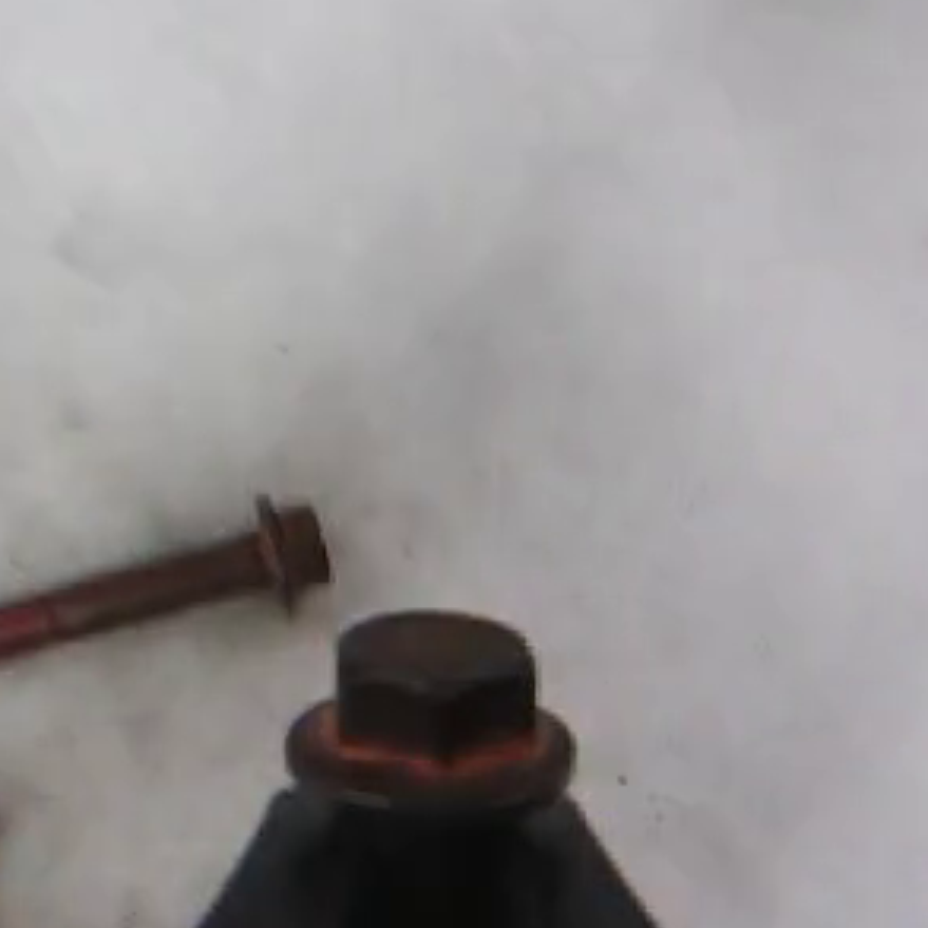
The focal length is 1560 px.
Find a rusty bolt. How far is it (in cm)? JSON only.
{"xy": [429, 698], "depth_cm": 10.1}
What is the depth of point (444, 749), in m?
0.102
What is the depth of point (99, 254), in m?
0.286
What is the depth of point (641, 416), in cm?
29.1
